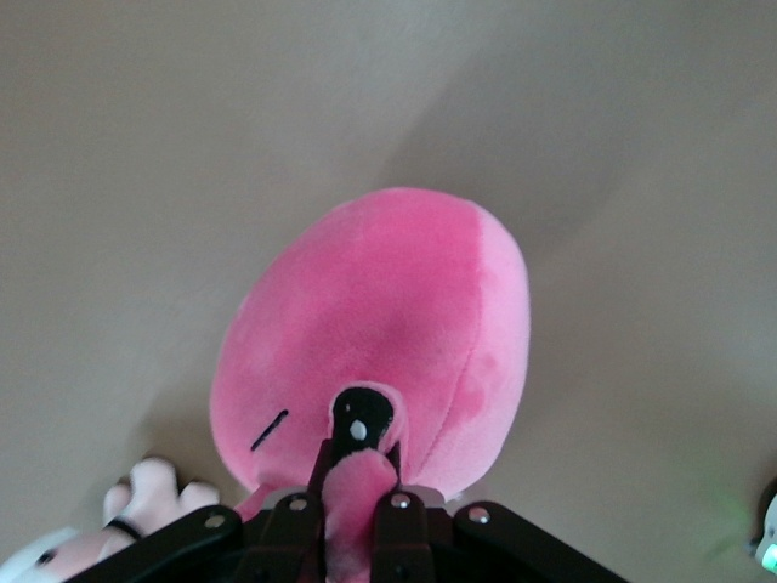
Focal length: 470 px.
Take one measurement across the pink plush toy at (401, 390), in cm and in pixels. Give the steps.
Real size ~ 12.6 cm
Endpoints: (255, 286), (494, 457)
Apparent size = sqrt((494 - 255)**2 + (457 - 286)**2) = 294 px
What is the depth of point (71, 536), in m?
0.396
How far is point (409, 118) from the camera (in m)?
0.365
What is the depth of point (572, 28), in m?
0.341
